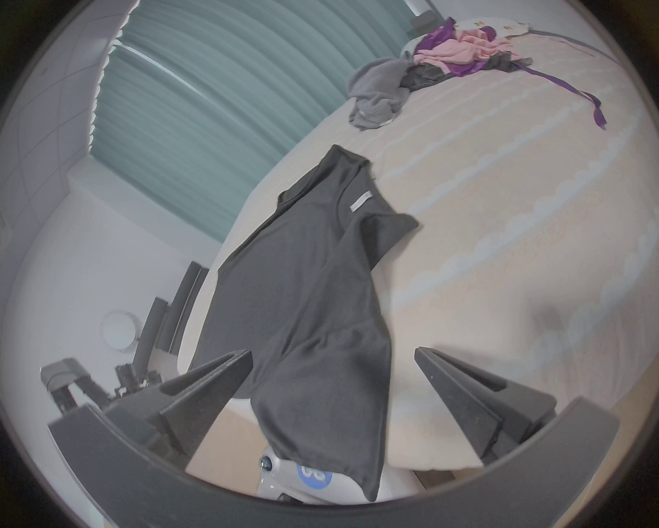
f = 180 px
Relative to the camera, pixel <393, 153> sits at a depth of 0.23 m.
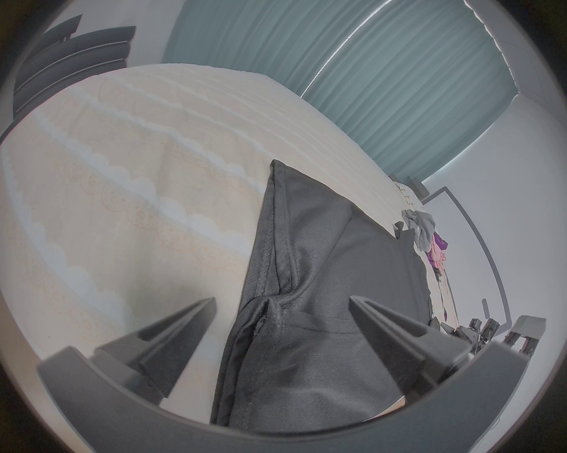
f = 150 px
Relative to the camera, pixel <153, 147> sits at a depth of 0.11 m.
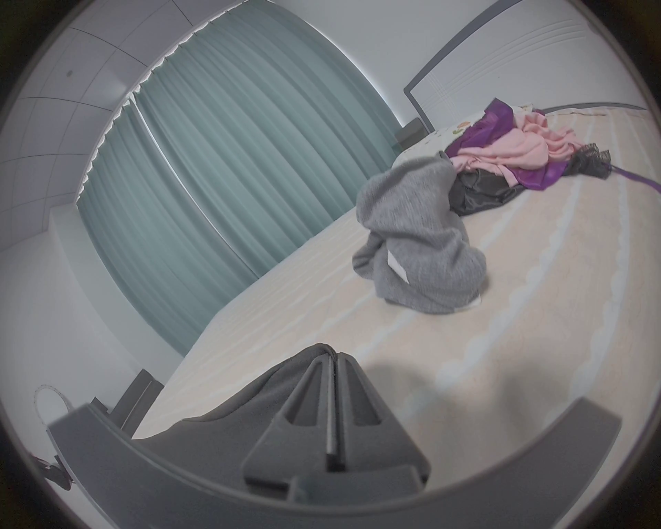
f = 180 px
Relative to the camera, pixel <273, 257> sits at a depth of 1.42 m.
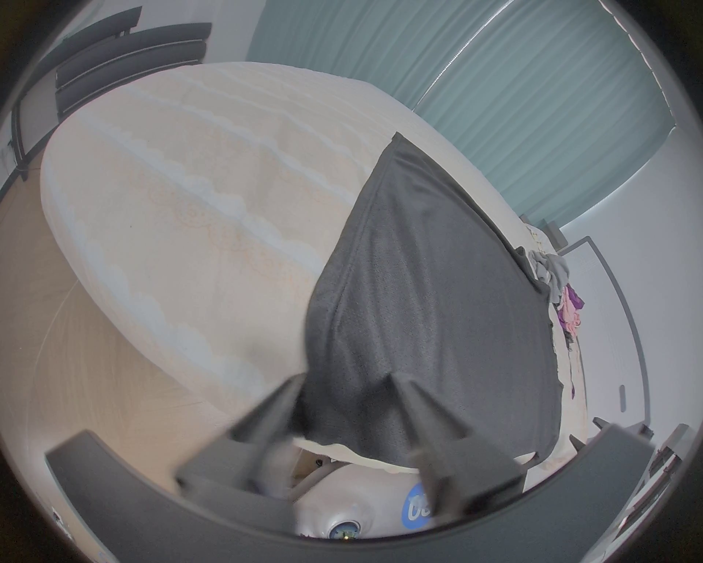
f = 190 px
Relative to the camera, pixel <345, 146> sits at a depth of 0.20 m.
